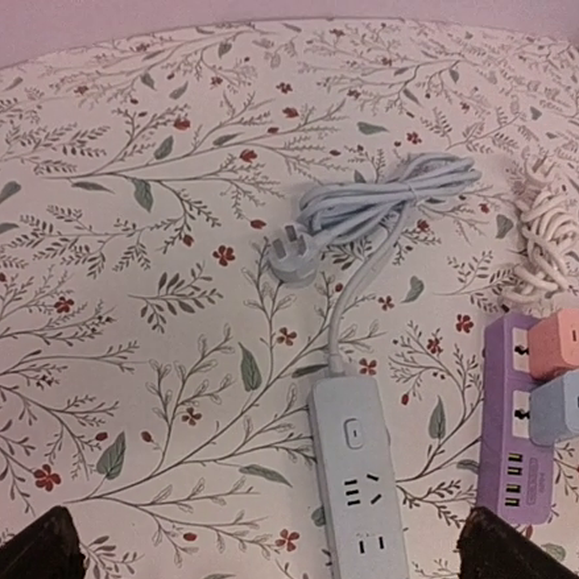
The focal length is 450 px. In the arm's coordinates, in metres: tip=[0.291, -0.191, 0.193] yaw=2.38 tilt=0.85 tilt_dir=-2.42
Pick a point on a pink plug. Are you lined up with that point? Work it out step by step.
Pink plug: pixel (557, 339)
Where the gripper would land if lowered vertically: (237, 513)
Error right in the picture ≈ 0.211 m
Error up in the picture ≈ 0.100 m
Picture right, in the arm's axes = (cos(yaw), sin(yaw)) = (cos(2.38), sin(2.38)) = (-0.724, 0.690)
Picture up, in the arm's axes = (-sin(yaw), cos(yaw)) = (-0.690, -0.724)
Move = error right * picture right + error up * picture up = 0.211 * (-0.724, 0.690) + 0.100 * (-0.690, -0.724) = (-0.222, 0.073) m
New position = tip + move = (0.291, -0.191) + (-0.222, 0.073) = (0.069, -0.118) m
Distance to move = sqrt((-0.222)^2 + 0.073^2) = 0.234 m
Lined up (within 0.02 m)? 0.234 >= 0.02, so no
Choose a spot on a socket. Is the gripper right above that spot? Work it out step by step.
Socket: pixel (358, 491)
Where the gripper would land if lowered vertically: (237, 513)
Error right in the picture ≈ 0.072 m
Error up in the picture ≈ 0.013 m
Picture right, in the arm's axes = (cos(yaw), sin(yaw)) = (cos(2.38), sin(2.38)) = (-0.724, 0.690)
Picture up, in the arm's axes = (-sin(yaw), cos(yaw)) = (-0.690, -0.724)
Move = error right * picture right + error up * picture up = 0.072 * (-0.724, 0.690) + 0.013 * (-0.690, -0.724) = (-0.061, 0.040) m
New position = tip + move = (0.291, -0.191) + (-0.061, 0.040) = (0.230, -0.151) m
Distance to move = sqrt((-0.061)^2 + 0.040^2) = 0.073 m
Lined up (within 0.02 m)? 0.073 >= 0.02, so no
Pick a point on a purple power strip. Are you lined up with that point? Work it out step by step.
Purple power strip: pixel (516, 467)
Where the gripper would land if lowered vertically: (237, 513)
Error right in the picture ≈ 0.188 m
Error up in the picture ≈ 0.020 m
Picture right, in the arm's axes = (cos(yaw), sin(yaw)) = (cos(2.38), sin(2.38)) = (-0.724, 0.690)
Picture up, in the arm's axes = (-sin(yaw), cos(yaw)) = (-0.690, -0.724)
Move = error right * picture right + error up * picture up = 0.188 * (-0.724, 0.690) + 0.020 * (-0.690, -0.724) = (-0.150, 0.115) m
New position = tip + move = (0.291, -0.191) + (-0.150, 0.115) = (0.141, -0.076) m
Distance to move = sqrt((-0.150)^2 + 0.115^2) = 0.189 m
Lined up (within 0.02 m)? 0.189 >= 0.02, so no
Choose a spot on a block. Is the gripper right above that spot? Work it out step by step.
Block: pixel (563, 401)
Where the gripper would land if lowered vertically: (237, 513)
Error right in the picture ≈ 0.204 m
Error up in the picture ≈ 0.056 m
Picture right, in the arm's axes = (cos(yaw), sin(yaw)) = (cos(2.38), sin(2.38)) = (-0.724, 0.690)
Picture up, in the arm's axes = (-sin(yaw), cos(yaw)) = (-0.690, -0.724)
Move = error right * picture right + error up * picture up = 0.204 * (-0.724, 0.690) + 0.056 * (-0.690, -0.724) = (-0.186, 0.100) m
New position = tip + move = (0.291, -0.191) + (-0.186, 0.100) = (0.105, -0.091) m
Distance to move = sqrt((-0.186)^2 + 0.100^2) = 0.211 m
Lined up (within 0.02 m)? 0.211 >= 0.02, so no
